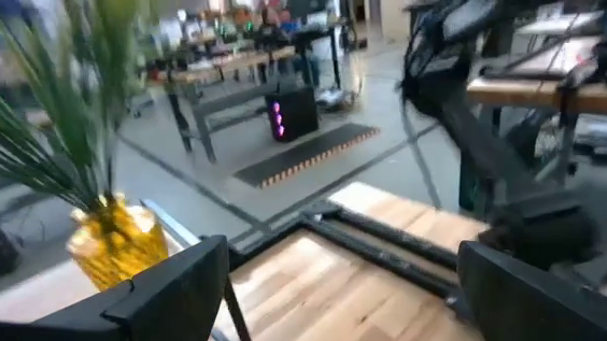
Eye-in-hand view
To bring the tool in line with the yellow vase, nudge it left.
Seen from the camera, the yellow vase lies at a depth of 0.279 m.
